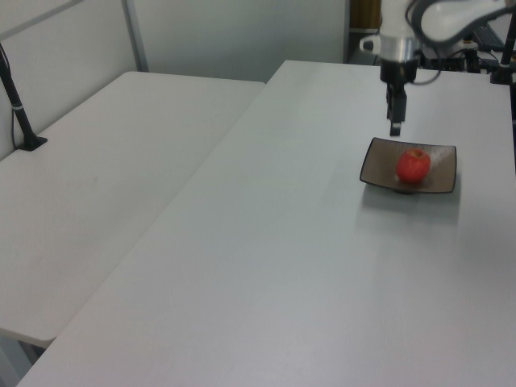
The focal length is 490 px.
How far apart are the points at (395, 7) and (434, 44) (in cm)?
12.3
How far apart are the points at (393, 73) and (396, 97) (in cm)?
5.2
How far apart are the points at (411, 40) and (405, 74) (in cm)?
7.2
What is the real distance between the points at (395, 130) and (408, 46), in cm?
18.0
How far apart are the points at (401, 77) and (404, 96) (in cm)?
4.1
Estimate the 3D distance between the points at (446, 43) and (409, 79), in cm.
16.1
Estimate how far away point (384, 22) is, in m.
0.987
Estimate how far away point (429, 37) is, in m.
0.871
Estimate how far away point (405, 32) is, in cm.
96.9
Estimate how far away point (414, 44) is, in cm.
98.4
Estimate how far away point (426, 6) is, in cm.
85.5
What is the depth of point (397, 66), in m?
1.015
